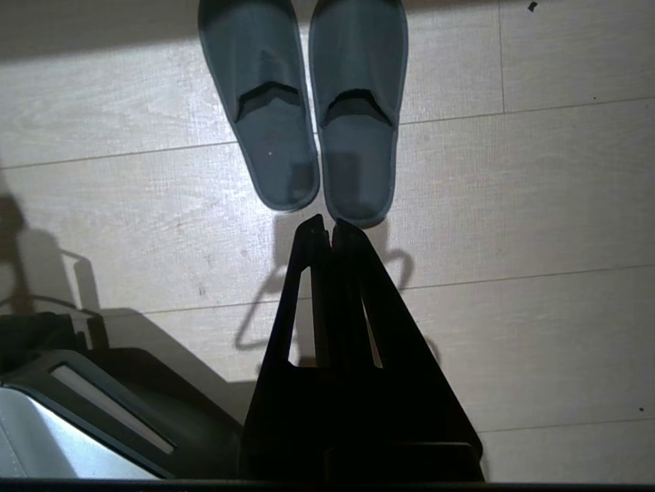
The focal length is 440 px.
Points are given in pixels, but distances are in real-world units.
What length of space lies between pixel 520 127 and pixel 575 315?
0.237 m

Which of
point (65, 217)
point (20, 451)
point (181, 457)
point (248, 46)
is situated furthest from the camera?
point (65, 217)

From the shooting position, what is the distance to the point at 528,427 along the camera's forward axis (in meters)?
0.571

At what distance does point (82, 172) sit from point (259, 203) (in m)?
0.216

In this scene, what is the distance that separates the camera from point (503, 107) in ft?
1.706

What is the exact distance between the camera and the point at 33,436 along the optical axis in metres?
0.297

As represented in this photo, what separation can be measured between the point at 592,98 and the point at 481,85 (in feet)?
0.418

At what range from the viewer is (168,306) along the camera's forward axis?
0.535 meters

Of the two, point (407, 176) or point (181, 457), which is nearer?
point (181, 457)

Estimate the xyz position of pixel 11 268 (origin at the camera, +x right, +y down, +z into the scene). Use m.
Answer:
(-0.395, 0.028, 0.520)

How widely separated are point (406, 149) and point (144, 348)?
1.323ft

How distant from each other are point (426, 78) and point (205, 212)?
0.986 ft

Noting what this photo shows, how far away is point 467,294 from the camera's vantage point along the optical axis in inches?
21.56

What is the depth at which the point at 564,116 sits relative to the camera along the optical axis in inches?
20.62

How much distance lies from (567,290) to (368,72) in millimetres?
354

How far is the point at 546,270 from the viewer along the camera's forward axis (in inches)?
21.55

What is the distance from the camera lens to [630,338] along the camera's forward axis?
0.561 metres

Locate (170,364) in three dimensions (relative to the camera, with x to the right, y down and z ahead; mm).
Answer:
(-200, 150, 546)

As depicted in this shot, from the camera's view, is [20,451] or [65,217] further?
[65,217]

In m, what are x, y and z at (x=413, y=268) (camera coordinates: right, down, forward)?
(0.102, 0.026, 0.541)

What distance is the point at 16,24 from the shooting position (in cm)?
48.1

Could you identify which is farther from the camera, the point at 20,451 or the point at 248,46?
the point at 248,46

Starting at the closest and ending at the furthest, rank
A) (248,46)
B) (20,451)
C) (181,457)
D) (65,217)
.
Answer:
(20,451) → (181,457) → (248,46) → (65,217)
